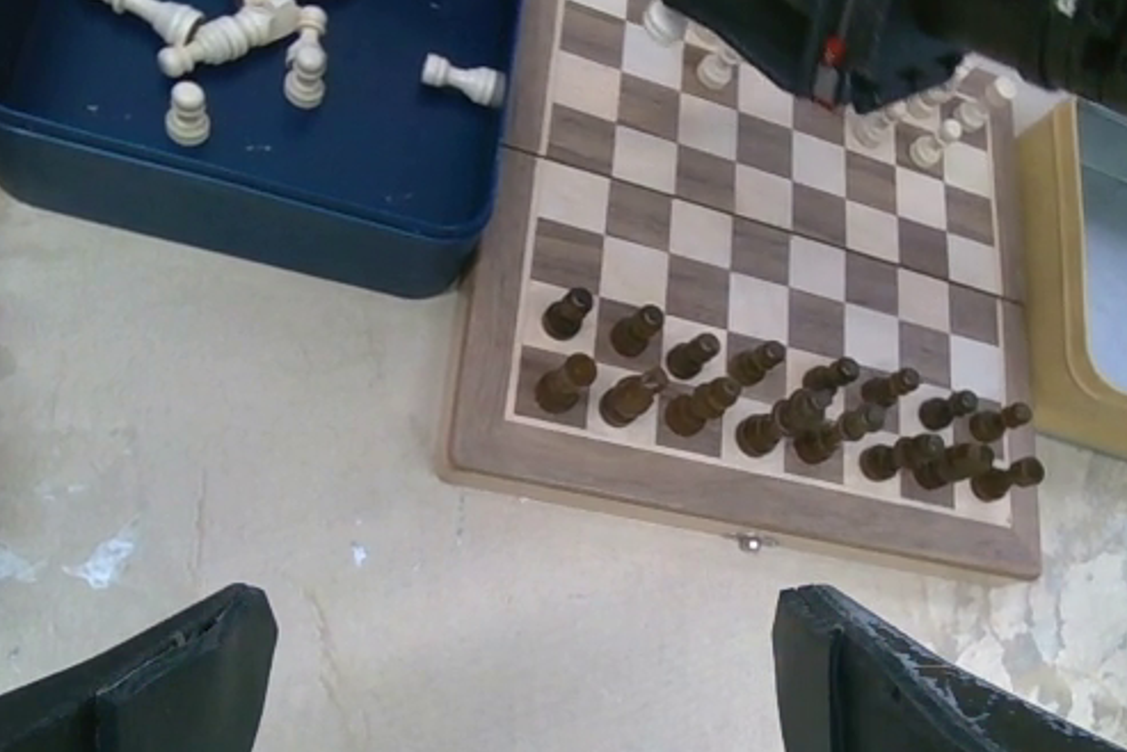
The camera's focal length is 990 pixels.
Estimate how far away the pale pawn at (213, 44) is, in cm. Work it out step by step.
Real span ~ 6.2 cm
Opposite edges: (161, 69), (295, 7)
Span in the image = sqrt((295 - 161)**2 + (69 - 7)**2) = 148 px
Distance = focal length * real span / span in the image = 990 * 6.2 / 148 = 41.5 cm
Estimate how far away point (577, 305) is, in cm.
38.6
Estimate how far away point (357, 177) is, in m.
0.42
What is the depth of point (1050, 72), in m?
0.24
